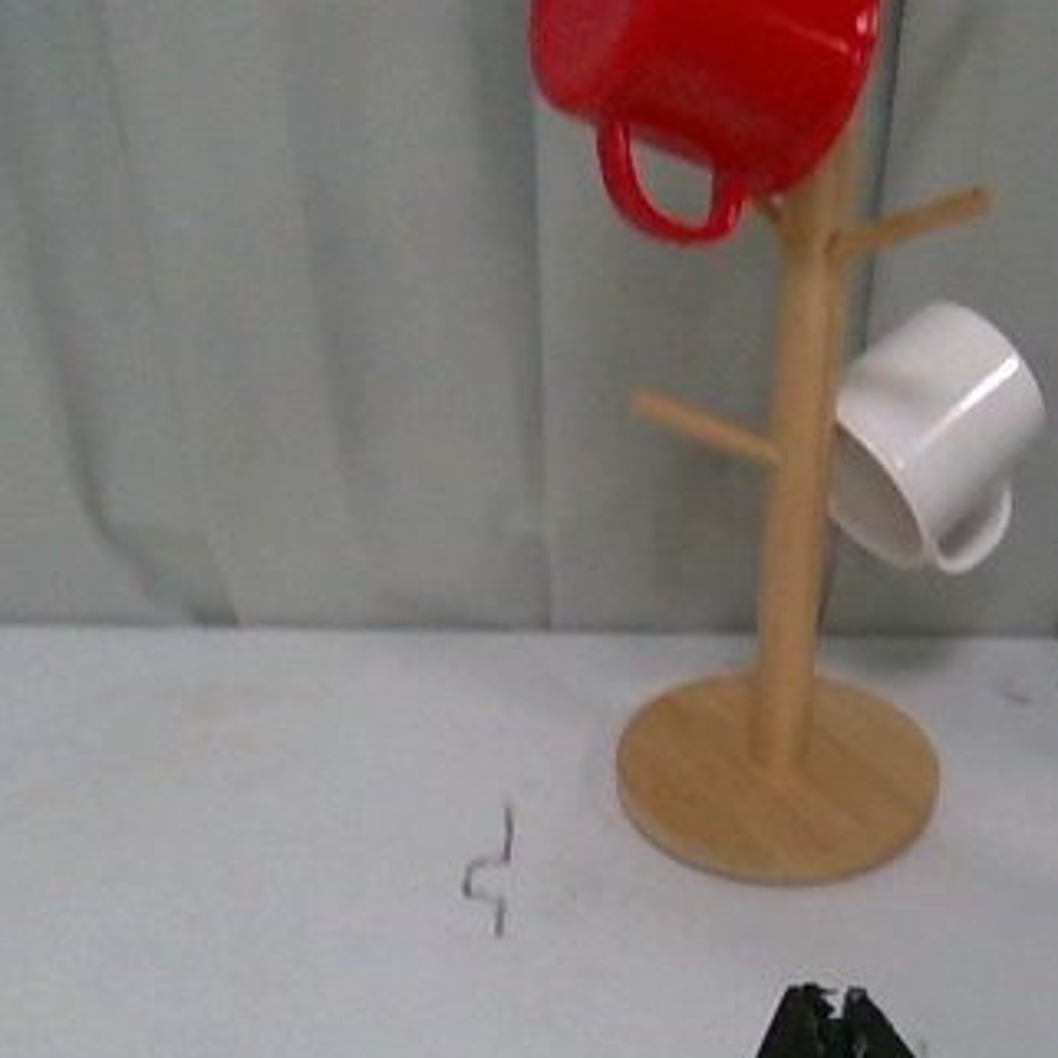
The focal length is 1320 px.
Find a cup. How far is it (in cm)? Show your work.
Location: (706, 34)
Edges: (538, 77), (865, 77)
Apparent size = 865 − 538 = 327 px
Physical size ≈ 8.6 cm
Depth = focal length × physical size ÷ apparent size = 1320 × 8.6 ÷ 327 = 34.7 cm
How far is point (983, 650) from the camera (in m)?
0.605
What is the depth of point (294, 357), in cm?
50.4
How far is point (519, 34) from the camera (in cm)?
44.6
